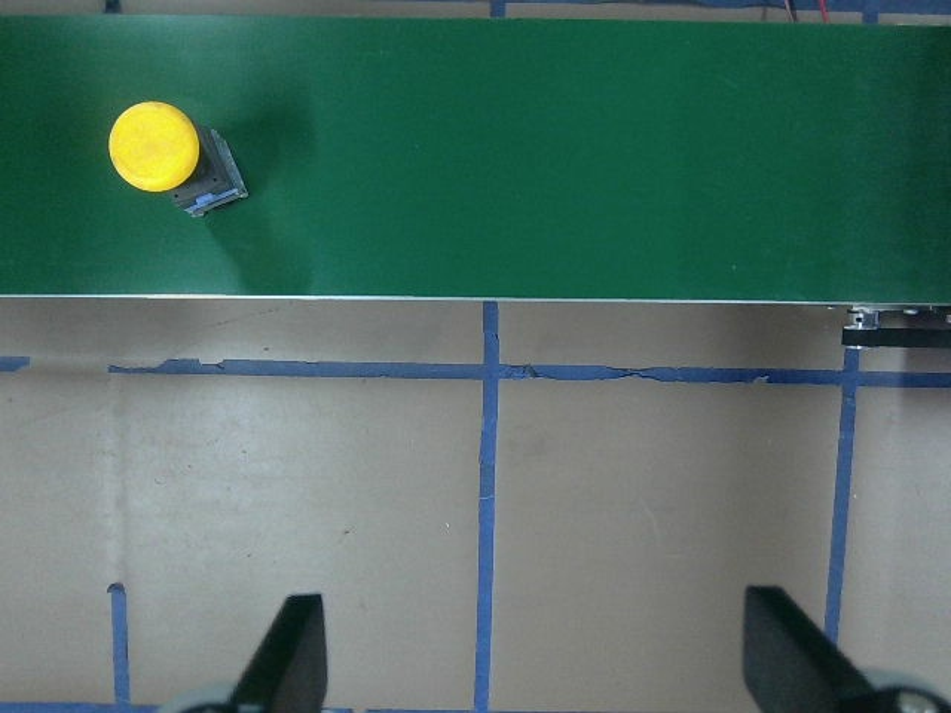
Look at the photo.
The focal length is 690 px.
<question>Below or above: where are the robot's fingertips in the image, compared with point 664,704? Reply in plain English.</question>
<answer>The robot's fingertips appear above point 664,704 in the image.</answer>
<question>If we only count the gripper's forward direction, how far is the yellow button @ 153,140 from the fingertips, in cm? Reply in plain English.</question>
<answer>Moving straight along its axis, the tool tip reaches the level of the yellow button @ 153,140 after 16.8 cm.</answer>
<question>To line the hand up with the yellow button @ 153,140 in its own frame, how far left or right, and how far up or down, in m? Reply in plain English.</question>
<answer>The in-plane displacement from the gripper axis to the yellow button @ 153,140 amounts to 0.159 m left and 0.138 m up.</answer>
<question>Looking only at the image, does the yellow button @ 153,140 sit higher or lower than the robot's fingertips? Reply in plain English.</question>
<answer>The yellow button @ 153,140 is higher in the image.</answer>
